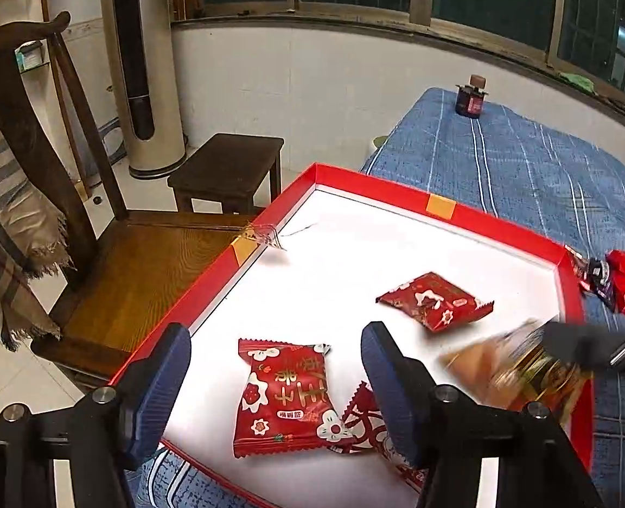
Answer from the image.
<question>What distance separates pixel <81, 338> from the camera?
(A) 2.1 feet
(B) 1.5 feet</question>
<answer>B</answer>
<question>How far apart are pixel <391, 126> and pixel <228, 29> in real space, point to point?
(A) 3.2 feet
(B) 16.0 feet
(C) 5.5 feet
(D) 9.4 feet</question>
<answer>A</answer>
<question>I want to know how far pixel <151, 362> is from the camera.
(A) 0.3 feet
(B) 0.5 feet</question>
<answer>A</answer>
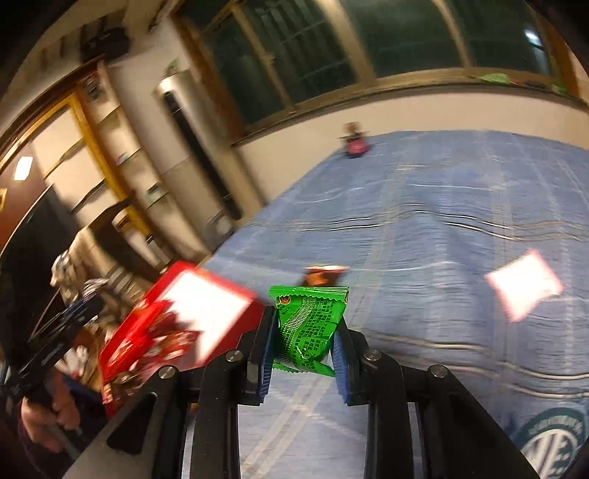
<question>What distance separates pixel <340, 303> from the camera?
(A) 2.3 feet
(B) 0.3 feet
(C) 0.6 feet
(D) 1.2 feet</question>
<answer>B</answer>
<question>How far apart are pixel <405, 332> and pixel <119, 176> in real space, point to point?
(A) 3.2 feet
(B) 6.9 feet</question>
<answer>B</answer>
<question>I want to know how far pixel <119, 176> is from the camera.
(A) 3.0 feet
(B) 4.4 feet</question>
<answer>B</answer>
